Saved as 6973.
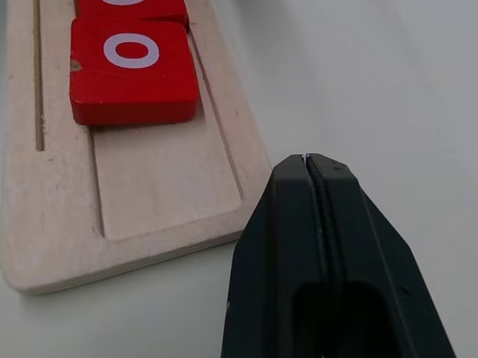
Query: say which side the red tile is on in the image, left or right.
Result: left
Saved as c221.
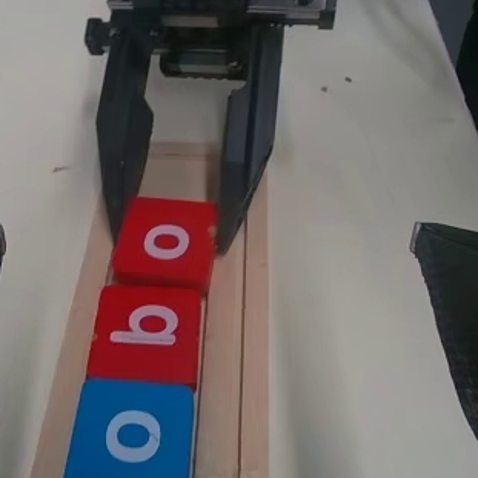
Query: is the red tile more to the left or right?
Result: left
